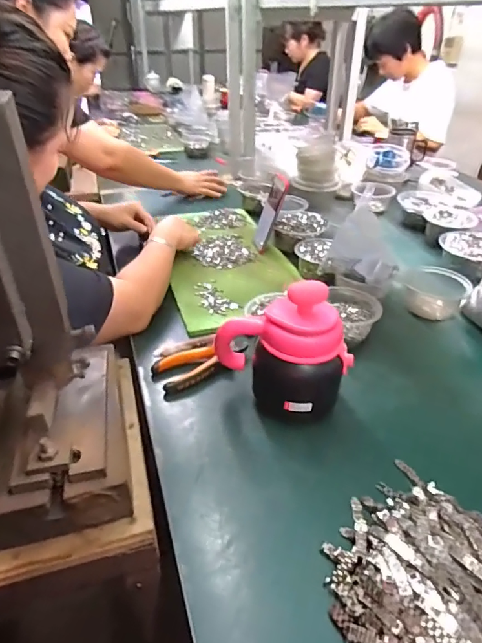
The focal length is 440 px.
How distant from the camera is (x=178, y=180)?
1215 mm

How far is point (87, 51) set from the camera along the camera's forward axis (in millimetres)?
1599

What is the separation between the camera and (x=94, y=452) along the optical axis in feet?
1.509

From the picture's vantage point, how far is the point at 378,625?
36.8cm

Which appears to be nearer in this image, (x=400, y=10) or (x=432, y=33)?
(x=400, y=10)

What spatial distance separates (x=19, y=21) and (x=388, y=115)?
1.816 m

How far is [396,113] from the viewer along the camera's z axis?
1929mm

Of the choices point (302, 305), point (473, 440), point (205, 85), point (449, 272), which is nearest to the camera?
point (302, 305)

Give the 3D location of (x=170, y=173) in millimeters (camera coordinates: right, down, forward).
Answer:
(-187, -391, 1175)

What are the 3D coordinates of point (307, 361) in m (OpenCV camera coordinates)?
(0.082, 0.050, 0.546)

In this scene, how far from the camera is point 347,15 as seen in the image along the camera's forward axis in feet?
3.967

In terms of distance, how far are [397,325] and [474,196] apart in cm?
76.1

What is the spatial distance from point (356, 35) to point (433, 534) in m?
1.297

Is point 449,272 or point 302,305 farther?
point 449,272

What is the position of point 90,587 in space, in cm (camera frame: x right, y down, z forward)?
(-34.4, 60.8, 101.8)

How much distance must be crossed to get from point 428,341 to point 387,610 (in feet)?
1.480

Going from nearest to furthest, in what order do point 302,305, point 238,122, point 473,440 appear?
point 302,305 < point 473,440 < point 238,122

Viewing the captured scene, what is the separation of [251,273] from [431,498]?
0.561 m

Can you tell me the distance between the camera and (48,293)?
41.0cm

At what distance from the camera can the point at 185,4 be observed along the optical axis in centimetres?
202.9

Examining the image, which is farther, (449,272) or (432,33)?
(432,33)

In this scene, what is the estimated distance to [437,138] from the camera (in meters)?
1.826

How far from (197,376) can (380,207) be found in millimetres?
796
